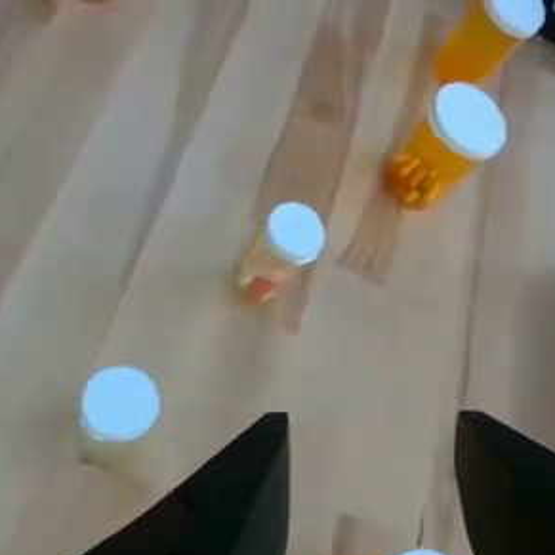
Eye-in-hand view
Prompt: need width of the round white bottle cap seen at (466, 117)
In centimeters, please. Reply in plain English.
Response: The estimated width of the round white bottle cap seen at (466, 117) is 4.6 centimetres.

Prompt: So how far away from us is the round white bottle cap seen at (466, 117) in this picture in centimeters? Reply in plain English.
Response: The distance from the camera to the round white bottle cap seen at (466, 117) is 33.2 centimetres.

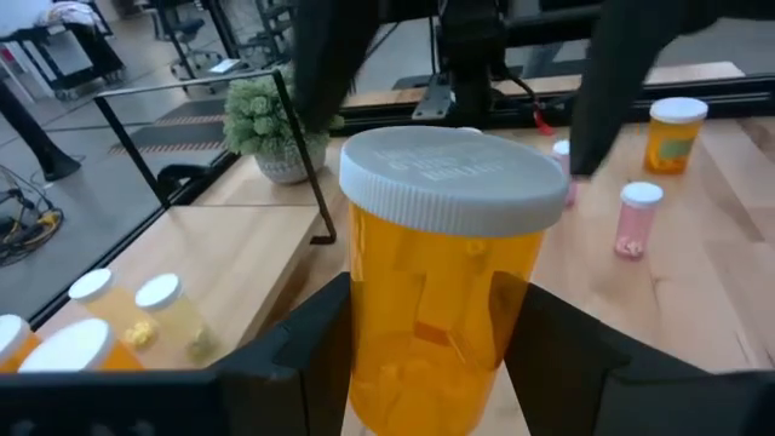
Prompt: So how far away from us is the white cap seen at (448, 182) in this picture in centimeters? Reply in plain English.
Response: The distance from the camera to the white cap seen at (448, 182) is 6.4 centimetres.

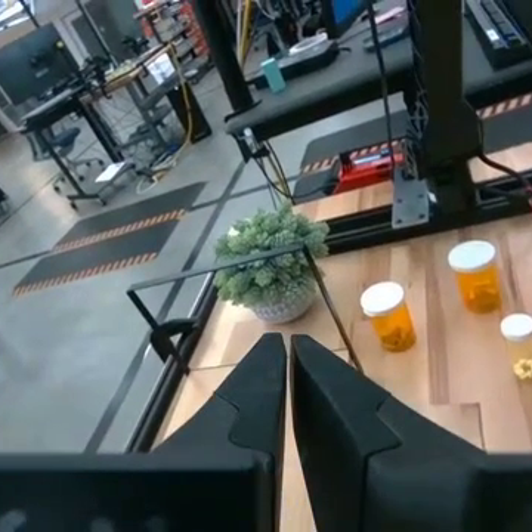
Prompt: So how far away from us is the small bottle seen at (384, 309) in this picture in centimeters? Reply in plain English.
Response: The distance from the camera to the small bottle seen at (384, 309) is 48.1 centimetres.

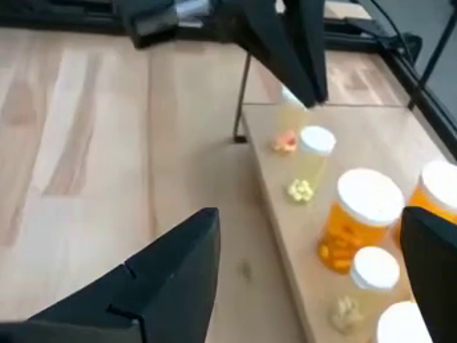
Prompt: So how far away from us is the larger orange pill bottle seen at (367, 206) in this picture in centimeters? Reply in plain English.
Response: The distance from the camera to the larger orange pill bottle seen at (367, 206) is 26.8 centimetres.

